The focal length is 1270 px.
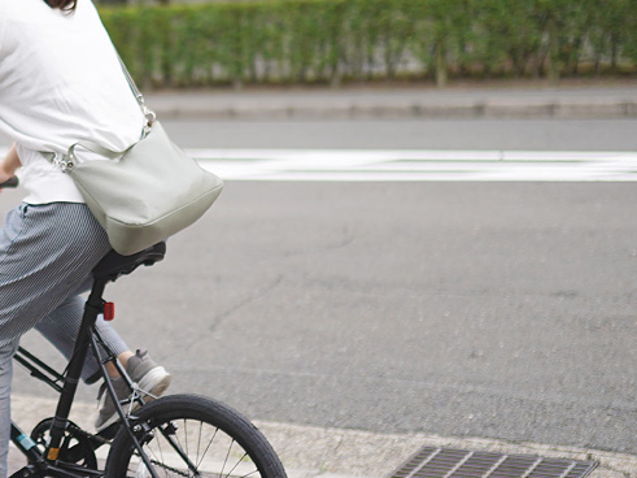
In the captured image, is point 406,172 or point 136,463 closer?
point 136,463

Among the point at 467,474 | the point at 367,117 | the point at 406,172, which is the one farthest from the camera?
the point at 367,117

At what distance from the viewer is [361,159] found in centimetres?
1212

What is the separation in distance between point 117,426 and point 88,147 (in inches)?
30.0

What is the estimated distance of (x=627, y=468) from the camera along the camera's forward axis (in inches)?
174

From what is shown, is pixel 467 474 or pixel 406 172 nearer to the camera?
pixel 467 474

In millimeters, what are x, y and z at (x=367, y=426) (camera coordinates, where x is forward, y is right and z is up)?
(4963, 184, -719)

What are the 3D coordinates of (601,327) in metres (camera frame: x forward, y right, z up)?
(6.13, 1.31, -0.41)

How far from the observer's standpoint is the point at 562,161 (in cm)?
1131

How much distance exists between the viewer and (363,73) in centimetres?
1963

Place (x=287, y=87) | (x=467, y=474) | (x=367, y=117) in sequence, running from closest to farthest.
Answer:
1. (x=467, y=474)
2. (x=367, y=117)
3. (x=287, y=87)

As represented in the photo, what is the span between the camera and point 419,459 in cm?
458

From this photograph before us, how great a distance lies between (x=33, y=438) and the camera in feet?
11.2

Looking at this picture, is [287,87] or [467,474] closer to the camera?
[467,474]

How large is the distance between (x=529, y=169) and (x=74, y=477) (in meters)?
8.02

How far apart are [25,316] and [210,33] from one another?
17.2 m

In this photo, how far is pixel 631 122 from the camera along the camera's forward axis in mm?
14332

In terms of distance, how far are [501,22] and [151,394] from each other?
51.9 ft

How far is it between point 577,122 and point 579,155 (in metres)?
2.91

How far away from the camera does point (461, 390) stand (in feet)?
17.6

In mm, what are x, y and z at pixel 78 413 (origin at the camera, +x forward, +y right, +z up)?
(5137, -978, -714)

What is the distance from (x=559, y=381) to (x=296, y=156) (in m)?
7.36

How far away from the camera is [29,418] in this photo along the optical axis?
5015 mm
